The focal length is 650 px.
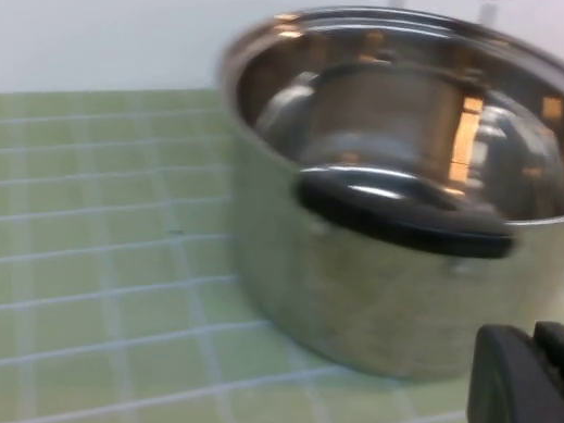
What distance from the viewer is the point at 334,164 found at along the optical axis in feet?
1.672

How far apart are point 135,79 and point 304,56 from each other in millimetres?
201

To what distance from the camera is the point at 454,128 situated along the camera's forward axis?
48.9cm

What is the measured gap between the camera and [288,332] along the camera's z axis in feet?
1.274

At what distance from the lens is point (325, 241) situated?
1.052ft

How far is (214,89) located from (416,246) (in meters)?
0.412

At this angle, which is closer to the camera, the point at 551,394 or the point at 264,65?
the point at 551,394

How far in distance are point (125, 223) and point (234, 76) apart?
141 mm

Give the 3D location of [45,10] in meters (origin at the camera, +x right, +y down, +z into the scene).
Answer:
(-0.189, -0.161, 0.523)

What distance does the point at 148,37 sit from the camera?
563mm

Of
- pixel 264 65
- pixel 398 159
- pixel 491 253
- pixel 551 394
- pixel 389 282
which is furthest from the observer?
pixel 398 159

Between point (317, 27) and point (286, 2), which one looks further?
point (286, 2)

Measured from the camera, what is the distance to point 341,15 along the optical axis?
0.456 metres

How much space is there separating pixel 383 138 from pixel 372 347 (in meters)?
0.202

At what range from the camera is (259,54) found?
417mm

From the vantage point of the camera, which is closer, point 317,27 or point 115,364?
point 115,364

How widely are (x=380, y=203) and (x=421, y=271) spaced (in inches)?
2.92

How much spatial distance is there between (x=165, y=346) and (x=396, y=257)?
0.496 feet

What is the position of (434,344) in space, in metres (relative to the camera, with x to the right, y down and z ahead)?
(0.080, 0.070, 0.349)

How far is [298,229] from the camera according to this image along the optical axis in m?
0.330

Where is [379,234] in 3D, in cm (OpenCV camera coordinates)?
(3.6, 0.9, 24.5)

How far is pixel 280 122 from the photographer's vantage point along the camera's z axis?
465 mm

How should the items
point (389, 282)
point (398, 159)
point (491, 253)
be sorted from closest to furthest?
point (491, 253) → point (389, 282) → point (398, 159)
